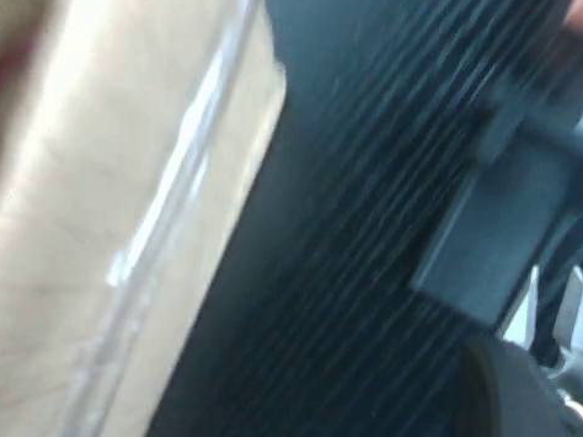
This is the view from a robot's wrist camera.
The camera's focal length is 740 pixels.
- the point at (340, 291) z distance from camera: 197mm
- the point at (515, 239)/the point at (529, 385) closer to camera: the point at (529, 385)
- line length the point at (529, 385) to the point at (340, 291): 103mm
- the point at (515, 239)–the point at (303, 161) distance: 58mm
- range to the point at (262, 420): 197mm
